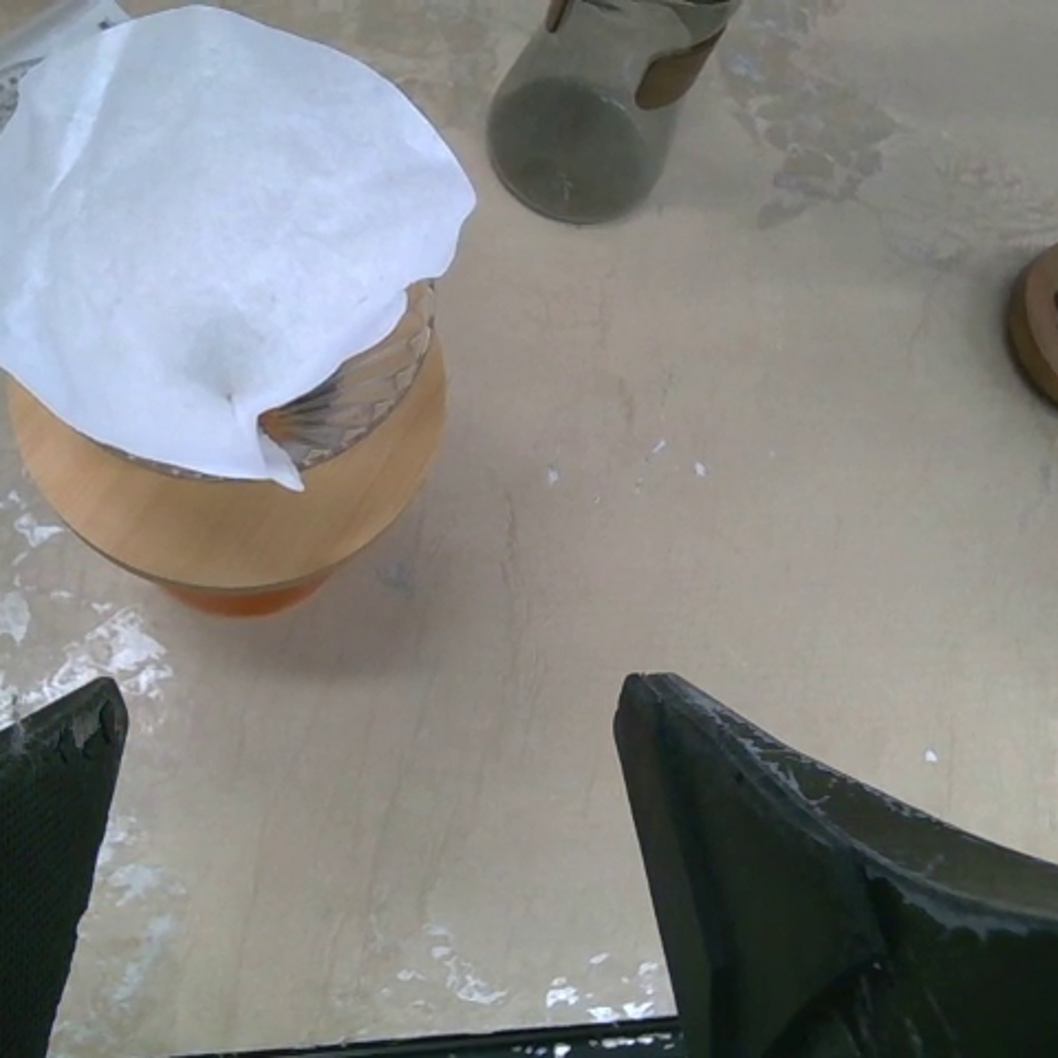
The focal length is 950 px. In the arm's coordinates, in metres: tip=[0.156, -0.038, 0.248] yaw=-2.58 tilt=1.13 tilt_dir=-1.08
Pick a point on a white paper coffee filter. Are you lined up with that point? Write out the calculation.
White paper coffee filter: pixel (214, 197)
Going straight down, the gripper lands at: (321, 777)
Gap right in the image ≈ -0.036 m
Gap up in the image ≈ 0.106 m
Image right, in the arm's axes = (cos(yaw), sin(yaw)) = (cos(-2.58), sin(-2.58)) = (-0.846, -0.533)
Image up, in the arm's axes = (-sin(yaw), cos(yaw)) = (0.533, -0.846)
Move = gap right * image right + gap up * image up = -0.036 * (-0.846, -0.533) + 0.106 * (0.533, -0.846) = (0.087, -0.070) m
New position = tip + move = (0.156, -0.038) + (0.087, -0.070) = (0.243, -0.108) m
Length of the move = sqrt(0.087^2 + (-0.070)^2) = 0.112 m
Lined up (within 0.02 m)? 0.112 >= 0.02, so no
